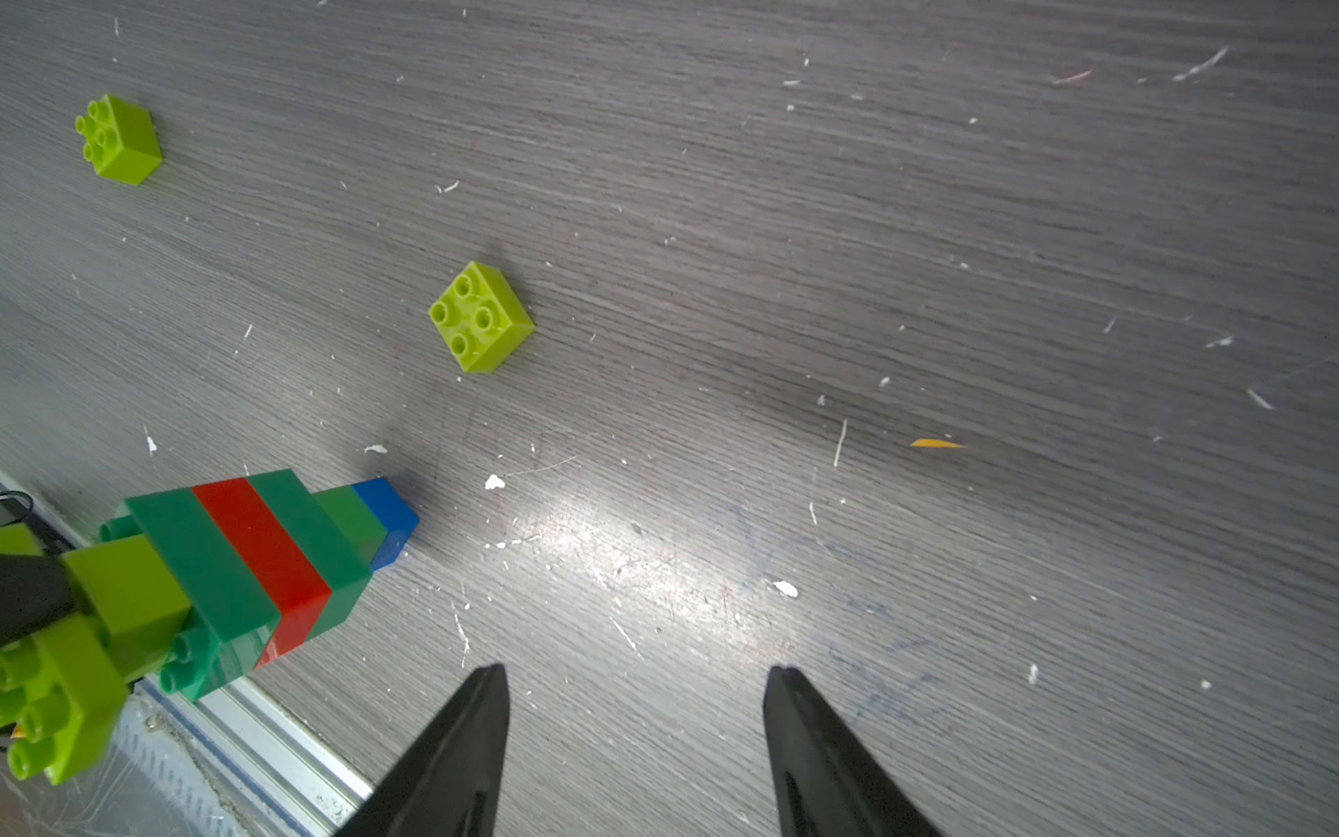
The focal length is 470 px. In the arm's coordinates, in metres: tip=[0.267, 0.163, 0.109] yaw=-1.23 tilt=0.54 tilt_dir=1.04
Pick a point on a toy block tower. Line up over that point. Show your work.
Toy block tower: pixel (253, 566)
Spot straight below the gripper: (740, 544)
Error right in the image ≈ -0.167 m
Error up in the image ≈ -0.005 m
Image right, in the arm's axes = (cos(yaw), sin(yaw)) = (cos(-1.23), sin(-1.23)) = (0.334, -0.942)
Image up, in the arm's axes = (-sin(yaw), cos(yaw)) = (0.942, 0.334)
Move = error right × image right + error up × image up = -0.167 × (0.334, -0.942) + (-0.005) × (0.942, 0.334) = (-0.060, 0.156) m
Goal = tip + move = (0.267, 0.163) + (-0.060, 0.156) = (0.207, 0.319) m
Distance to move = √((-0.060)² + 0.156²) = 0.167 m
Already lined up (within 0.02 m)? 0.167 ≥ 0.02, so no
